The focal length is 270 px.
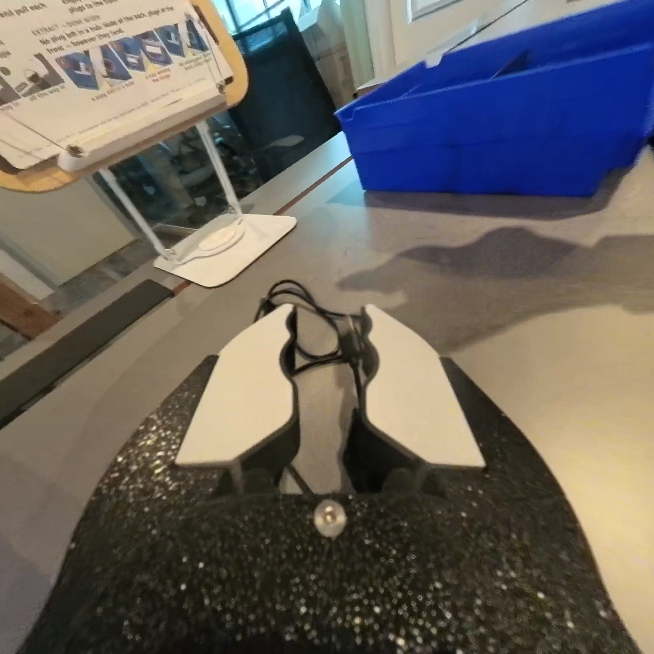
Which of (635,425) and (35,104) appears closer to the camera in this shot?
(635,425)

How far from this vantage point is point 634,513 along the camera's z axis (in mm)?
112

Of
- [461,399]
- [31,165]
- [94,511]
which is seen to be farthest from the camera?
[31,165]

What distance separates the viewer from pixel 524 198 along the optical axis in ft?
0.921

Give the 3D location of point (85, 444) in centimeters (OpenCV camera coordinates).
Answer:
(-20.1, 9.8, 22.8)

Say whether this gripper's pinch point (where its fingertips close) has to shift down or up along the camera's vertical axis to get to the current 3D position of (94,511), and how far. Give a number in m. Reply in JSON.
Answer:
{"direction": "down", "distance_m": 0.045}

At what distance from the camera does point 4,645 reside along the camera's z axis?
0.478 ft

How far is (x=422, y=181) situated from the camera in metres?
0.342

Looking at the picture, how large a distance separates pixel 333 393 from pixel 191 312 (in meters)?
0.220

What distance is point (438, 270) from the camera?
9.70 inches

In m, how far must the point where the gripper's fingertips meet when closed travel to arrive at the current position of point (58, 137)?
0.339

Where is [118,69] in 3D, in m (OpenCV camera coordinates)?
(-0.223, -0.274, 0.293)

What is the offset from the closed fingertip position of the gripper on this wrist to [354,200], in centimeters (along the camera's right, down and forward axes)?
(4.0, -17.7, 25.9)

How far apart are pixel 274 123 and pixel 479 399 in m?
1.302

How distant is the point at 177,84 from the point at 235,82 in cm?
8.3

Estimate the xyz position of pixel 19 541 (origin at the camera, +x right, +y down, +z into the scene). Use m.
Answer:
(-0.207, 0.145, 0.185)

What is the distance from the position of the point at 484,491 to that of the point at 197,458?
63 millimetres

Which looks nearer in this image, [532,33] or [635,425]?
[635,425]

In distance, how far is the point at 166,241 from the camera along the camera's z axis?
2843 millimetres

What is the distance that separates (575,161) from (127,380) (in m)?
0.455

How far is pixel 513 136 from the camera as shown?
0.249m

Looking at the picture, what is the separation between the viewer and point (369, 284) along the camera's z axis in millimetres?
262

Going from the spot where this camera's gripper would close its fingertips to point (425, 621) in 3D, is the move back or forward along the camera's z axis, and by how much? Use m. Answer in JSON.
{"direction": "back", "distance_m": 0.105}

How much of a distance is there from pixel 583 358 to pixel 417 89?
1.540 feet

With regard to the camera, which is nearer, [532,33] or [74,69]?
[74,69]

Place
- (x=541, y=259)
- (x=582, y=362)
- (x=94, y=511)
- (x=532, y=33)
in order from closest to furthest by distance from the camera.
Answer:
(x=94, y=511) < (x=582, y=362) < (x=541, y=259) < (x=532, y=33)

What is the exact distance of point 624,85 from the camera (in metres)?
0.188
